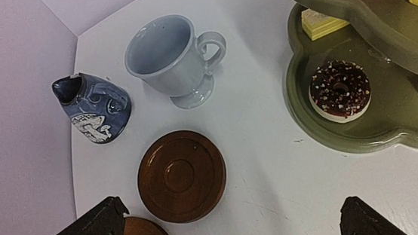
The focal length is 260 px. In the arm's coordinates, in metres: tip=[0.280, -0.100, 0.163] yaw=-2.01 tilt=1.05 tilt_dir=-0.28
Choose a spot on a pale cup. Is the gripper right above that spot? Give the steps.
Pale cup: pixel (163, 57)
Where the gripper would land: (276, 225)
Gap right in the image: about -0.124 m
Gap up in the image: about 0.197 m
Image right, in the arm's axes = (cos(yaw), sin(yaw)) = (cos(-2.01), sin(-2.01)) = (-0.425, -0.905)
Image up, in the arm's axes = (-sin(yaw), cos(yaw)) = (0.905, -0.425)
Move = gap right * image right + gap up * image up = -0.124 * (-0.425, -0.905) + 0.197 * (0.905, -0.425) = (0.231, 0.028) m
Target = tip + move = (0.280, -0.100) + (0.231, 0.028) = (0.511, -0.072) m
Length of the move = sqrt(0.231^2 + 0.028^2) = 0.233 m
Lined up (within 0.02 m)? 0.233 >= 0.02, so no
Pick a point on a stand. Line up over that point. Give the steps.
Stand: pixel (362, 146)
Where the gripper would land: (276, 225)
Gap right in the image: about 0.093 m
Gap up in the image: about 0.068 m
Image right, in the arm's axes = (cos(yaw), sin(yaw)) = (cos(-2.01), sin(-2.01)) = (-0.425, -0.905)
Image up, in the arm's axes = (-sin(yaw), cos(yaw)) = (0.905, -0.425)
Move = gap right * image right + gap up * image up = 0.093 * (-0.425, -0.905) + 0.068 * (0.905, -0.425) = (0.022, -0.113) m
Target = tip + move = (0.280, -0.100) + (0.022, -0.113) = (0.302, -0.213) m
Length of the move = sqrt(0.022^2 + (-0.113)^2) = 0.115 m
Already lined up (within 0.02 m)? 0.115 >= 0.02, so no
